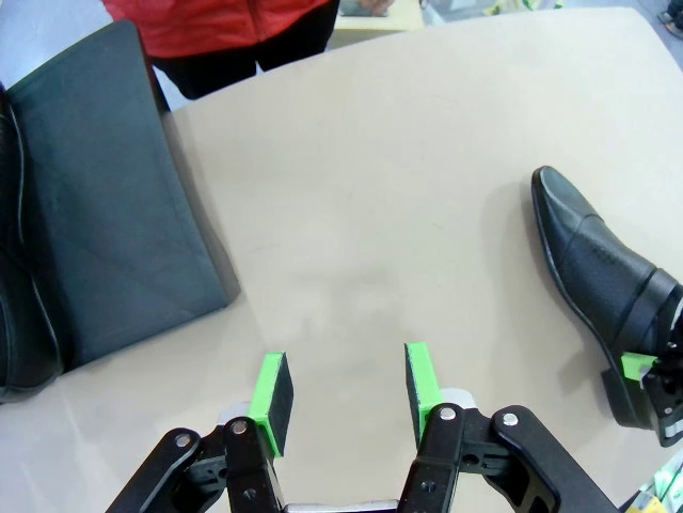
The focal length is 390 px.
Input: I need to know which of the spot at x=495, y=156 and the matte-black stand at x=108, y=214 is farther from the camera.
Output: The spot at x=495, y=156 lies farther out.
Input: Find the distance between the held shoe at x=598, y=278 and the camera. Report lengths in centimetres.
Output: It's about 27.9 centimetres away.
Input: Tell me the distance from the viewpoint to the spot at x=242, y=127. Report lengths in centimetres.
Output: The camera is 34.9 centimetres from the spot at x=242, y=127.
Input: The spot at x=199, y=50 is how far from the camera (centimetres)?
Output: The depth is 49.5 centimetres.
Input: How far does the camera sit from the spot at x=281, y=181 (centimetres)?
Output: The depth is 34.2 centimetres.
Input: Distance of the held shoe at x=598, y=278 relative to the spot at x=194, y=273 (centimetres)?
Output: ~32.1 centimetres
